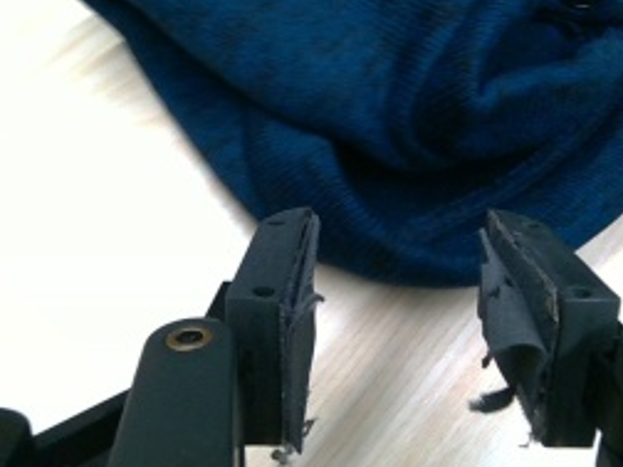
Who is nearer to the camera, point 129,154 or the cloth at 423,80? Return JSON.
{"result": "cloth at 423,80"}
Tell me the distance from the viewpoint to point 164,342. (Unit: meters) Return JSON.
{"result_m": 0.072}
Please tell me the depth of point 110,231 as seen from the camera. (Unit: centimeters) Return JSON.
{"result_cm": 15.7}
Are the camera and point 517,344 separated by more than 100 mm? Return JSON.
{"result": false}
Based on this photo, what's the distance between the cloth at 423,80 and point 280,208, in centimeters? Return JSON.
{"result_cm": 5.3}
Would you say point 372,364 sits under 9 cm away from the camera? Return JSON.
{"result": false}
